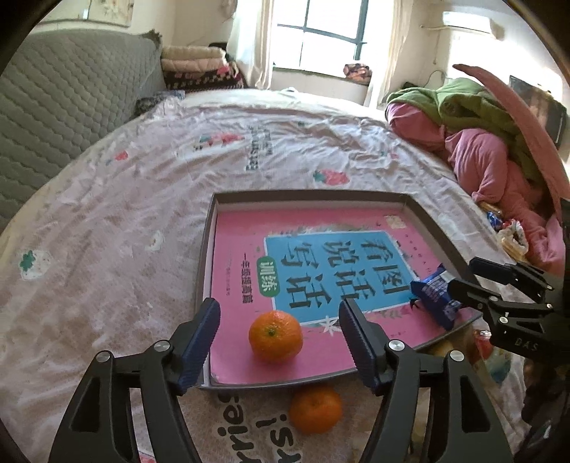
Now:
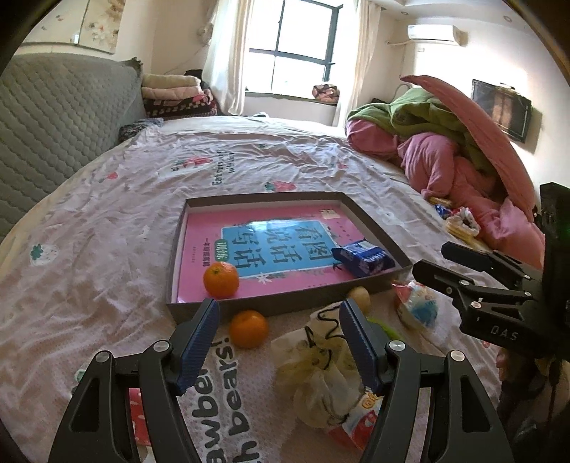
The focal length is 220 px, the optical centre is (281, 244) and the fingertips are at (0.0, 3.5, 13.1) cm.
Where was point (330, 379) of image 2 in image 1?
out of view
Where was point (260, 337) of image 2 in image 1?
[331, 421]
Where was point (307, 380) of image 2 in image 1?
out of view
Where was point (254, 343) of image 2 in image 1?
[323, 427]
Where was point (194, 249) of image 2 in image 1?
[229, 273]
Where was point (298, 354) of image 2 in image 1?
out of view
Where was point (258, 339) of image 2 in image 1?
[328, 422]
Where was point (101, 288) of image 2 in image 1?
[101, 328]
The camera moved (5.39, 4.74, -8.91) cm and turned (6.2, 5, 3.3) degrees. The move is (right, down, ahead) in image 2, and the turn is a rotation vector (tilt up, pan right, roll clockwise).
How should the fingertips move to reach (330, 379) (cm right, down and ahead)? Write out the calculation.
Same point in image 1: out of view, so can't triangulate
Depth by eye ≈ 12.3 cm
Right of the camera ≈ 3.2 cm
Down from the camera ≈ 8.9 cm
Offset = (right, down, depth) - fingertips = (3.2, 8.9, 12.3) - (0.0, 3.5, 13.1) = (3.2, 5.4, -0.8) cm
Is that point where the fingertips would close? no
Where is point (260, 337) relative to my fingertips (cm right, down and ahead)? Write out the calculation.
Same point in image 1: (331, 421)
Lens distortion: too large to triangulate
Depth by eye ≈ 19.1 cm
Right of the camera ≈ -2.0 cm
Down from the camera ≈ 8.6 cm
Offset = (right, down, depth) - fingertips = (-2.0, 8.6, 19.1) - (0.0, 3.5, 13.1) = (-2.0, 5.1, 6.0) cm
Is that point where the fingertips would close? no
